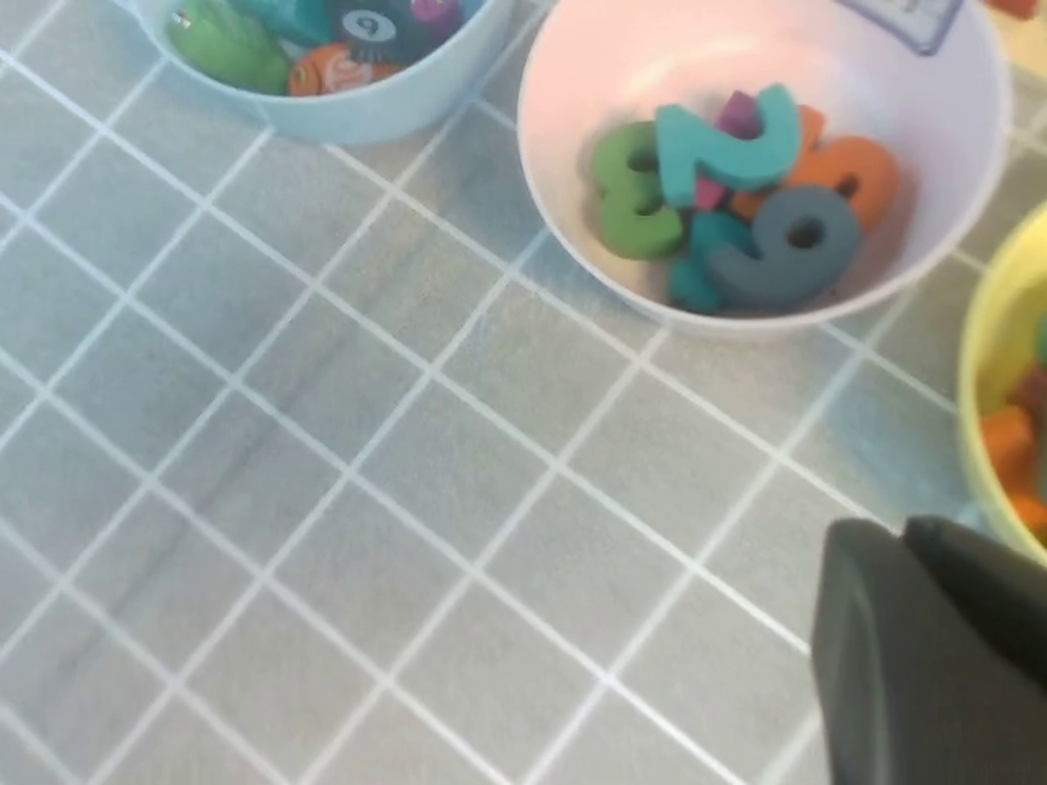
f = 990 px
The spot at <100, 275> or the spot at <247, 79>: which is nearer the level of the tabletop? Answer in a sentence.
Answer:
It's the spot at <100, 275>.
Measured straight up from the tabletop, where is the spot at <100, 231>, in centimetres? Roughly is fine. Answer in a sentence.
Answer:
It's 0 centimetres up.
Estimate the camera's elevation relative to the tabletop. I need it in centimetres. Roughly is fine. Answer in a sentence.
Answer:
It's 28 centimetres up.
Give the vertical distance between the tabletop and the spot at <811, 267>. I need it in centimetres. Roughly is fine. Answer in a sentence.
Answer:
Its height is 2 centimetres.
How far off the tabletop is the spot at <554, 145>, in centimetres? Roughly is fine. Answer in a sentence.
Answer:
Its height is 3 centimetres.
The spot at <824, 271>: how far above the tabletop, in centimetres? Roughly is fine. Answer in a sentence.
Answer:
Its height is 2 centimetres.
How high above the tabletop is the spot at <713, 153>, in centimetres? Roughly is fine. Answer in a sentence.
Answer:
Its height is 3 centimetres.
